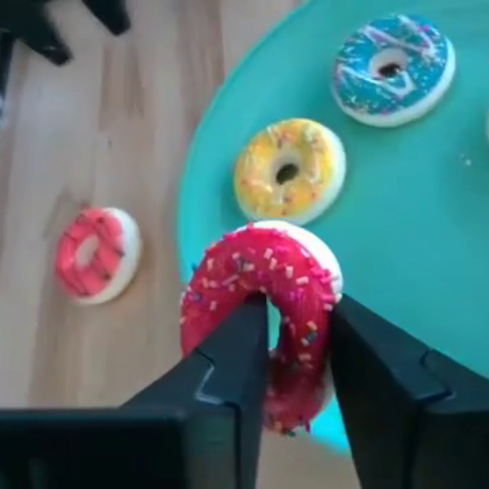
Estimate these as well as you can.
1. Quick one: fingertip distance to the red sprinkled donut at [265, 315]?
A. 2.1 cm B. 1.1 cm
A.
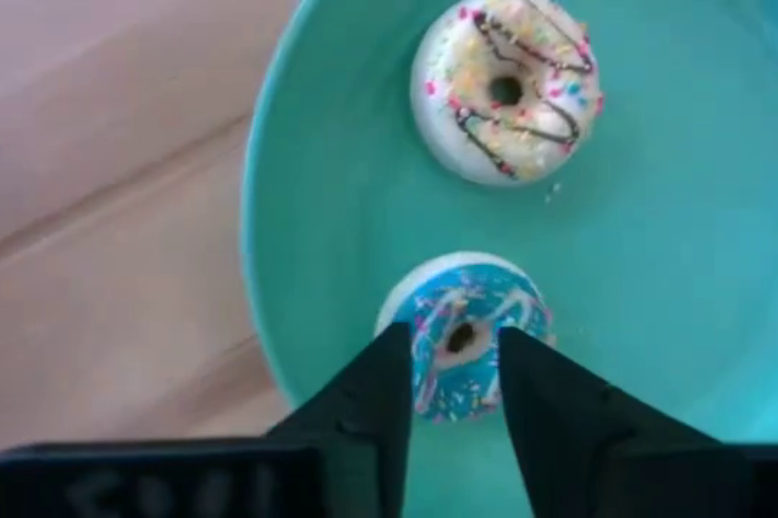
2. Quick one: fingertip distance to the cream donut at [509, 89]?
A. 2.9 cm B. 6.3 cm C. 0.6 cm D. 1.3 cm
B.
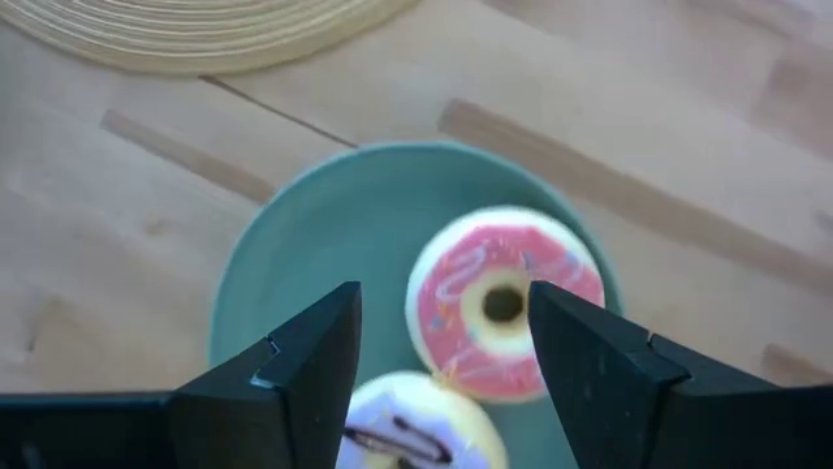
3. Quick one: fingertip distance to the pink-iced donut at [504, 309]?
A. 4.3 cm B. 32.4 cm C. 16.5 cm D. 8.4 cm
D.
